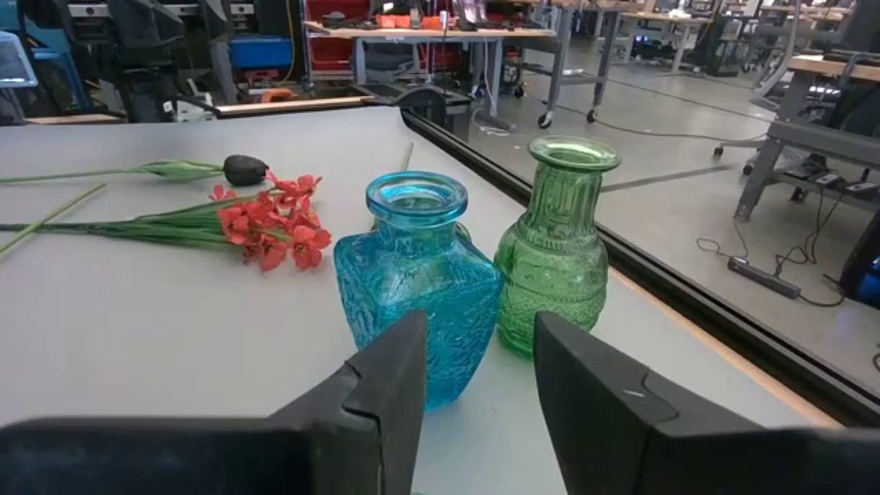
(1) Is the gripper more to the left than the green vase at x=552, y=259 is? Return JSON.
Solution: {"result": true}
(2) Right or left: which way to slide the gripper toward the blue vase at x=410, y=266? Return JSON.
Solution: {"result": "left"}
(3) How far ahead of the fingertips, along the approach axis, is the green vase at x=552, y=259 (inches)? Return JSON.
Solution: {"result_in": 5.5}
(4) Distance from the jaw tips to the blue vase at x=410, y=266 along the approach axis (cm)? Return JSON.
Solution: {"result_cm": 8.7}
